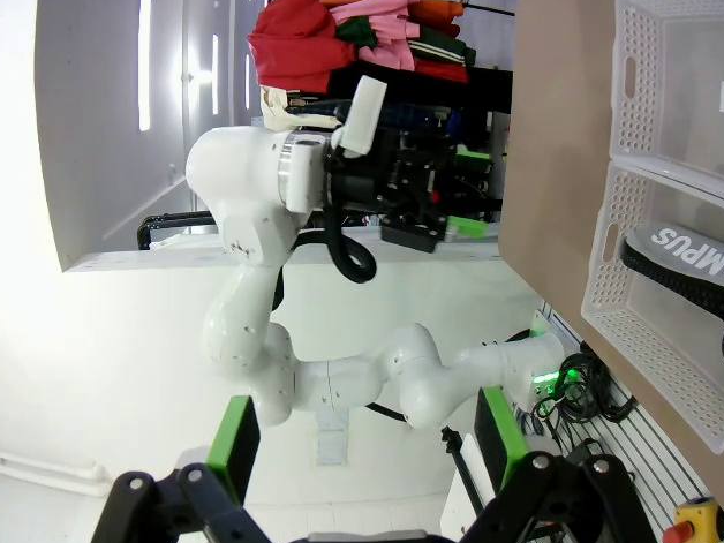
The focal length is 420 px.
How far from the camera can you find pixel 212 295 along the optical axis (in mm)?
1850

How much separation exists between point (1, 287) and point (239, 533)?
2555 mm

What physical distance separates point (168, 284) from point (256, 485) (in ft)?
4.581

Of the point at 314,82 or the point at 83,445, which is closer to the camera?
the point at 314,82

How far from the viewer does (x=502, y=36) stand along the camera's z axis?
225.4 cm

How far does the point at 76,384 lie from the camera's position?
6.457ft

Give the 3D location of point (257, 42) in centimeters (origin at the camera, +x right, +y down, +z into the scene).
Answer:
(-44.9, -99.3, 158.6)

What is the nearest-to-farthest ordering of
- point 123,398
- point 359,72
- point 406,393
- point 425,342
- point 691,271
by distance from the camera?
point 691,271 < point 406,393 < point 425,342 < point 359,72 < point 123,398

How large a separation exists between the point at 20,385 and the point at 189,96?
3.221 m

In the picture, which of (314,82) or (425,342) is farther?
(314,82)

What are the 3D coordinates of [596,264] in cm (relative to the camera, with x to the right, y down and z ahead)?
(30.4, -1.0, 48.5)

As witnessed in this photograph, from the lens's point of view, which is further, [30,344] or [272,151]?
[30,344]

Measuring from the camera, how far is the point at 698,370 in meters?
0.364

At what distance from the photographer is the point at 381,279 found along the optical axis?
1.895m

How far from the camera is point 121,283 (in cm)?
178.4

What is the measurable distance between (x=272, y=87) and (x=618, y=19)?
1563 millimetres

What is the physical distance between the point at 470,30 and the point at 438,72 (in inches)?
59.17

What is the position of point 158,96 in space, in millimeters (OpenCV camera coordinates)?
(-1727, -1498, 3060)

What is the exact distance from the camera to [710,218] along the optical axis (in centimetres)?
34.7

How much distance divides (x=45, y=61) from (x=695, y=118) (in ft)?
7.677

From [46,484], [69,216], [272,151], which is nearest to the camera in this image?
[272,151]

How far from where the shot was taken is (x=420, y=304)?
1.965 meters

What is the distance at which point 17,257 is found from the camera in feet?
5.466
